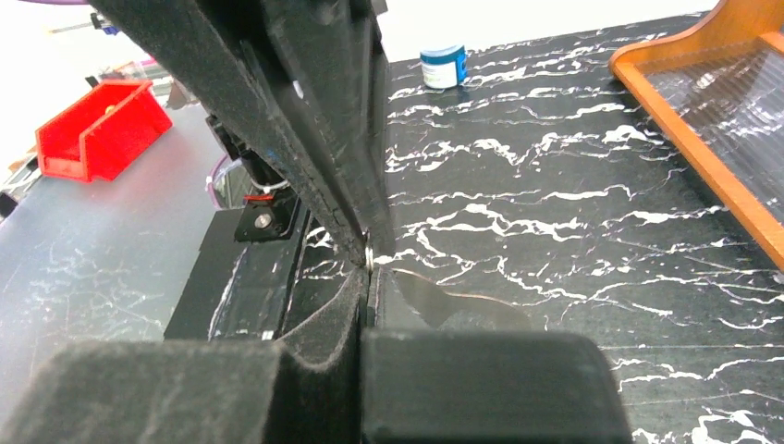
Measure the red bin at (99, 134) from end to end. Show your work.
Real size ≈ 19.6 cm
Edges: (46, 175), (153, 97)
Apparent size = √((153 − 46)² + (175 − 97)²) = 132 px
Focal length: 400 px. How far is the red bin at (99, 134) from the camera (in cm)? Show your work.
Distance = focal length × real size / apparent size = 400 × 19.6 / 132 = 59.4 cm
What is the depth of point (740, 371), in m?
0.275
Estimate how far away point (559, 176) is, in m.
0.427
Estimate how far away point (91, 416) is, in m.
0.030
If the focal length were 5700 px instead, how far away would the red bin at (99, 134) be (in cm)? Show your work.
Distance = focal length × real size / apparent size = 5700 × 19.6 / 132 = 846.4 cm
